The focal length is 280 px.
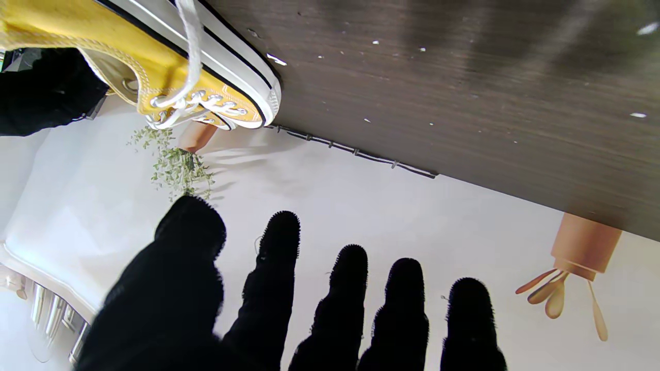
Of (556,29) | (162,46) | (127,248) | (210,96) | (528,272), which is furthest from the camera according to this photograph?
(127,248)

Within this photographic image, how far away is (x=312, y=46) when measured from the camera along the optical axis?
0.605 feet

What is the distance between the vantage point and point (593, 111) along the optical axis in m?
0.142

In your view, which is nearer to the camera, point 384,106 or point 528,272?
point 384,106

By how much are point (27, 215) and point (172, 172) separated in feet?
1.534

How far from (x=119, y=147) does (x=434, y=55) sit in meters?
0.754

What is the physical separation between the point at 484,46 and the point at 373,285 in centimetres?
39.6

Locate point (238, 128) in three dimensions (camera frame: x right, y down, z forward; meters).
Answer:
(-0.170, -0.151, 0.593)

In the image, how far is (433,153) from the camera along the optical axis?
358 mm

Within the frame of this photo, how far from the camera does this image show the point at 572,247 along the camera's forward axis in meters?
0.403

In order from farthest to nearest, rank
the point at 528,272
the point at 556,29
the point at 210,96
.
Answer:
the point at 528,272
the point at 210,96
the point at 556,29

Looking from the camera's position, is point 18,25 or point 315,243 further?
point 315,243

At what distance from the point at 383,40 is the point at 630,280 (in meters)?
0.501

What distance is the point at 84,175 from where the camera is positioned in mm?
685

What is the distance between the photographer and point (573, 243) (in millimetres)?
403

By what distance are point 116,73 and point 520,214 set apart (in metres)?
0.512

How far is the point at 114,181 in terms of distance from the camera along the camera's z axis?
2.149 feet

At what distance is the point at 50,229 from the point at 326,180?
715 mm

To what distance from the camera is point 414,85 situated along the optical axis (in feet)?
0.616

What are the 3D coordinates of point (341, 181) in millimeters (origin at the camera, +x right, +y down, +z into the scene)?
(39, -33, 504)

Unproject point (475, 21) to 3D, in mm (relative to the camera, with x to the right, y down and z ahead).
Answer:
(62, -71, 111)

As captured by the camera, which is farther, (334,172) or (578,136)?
(334,172)

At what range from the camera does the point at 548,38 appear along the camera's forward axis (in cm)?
10.6
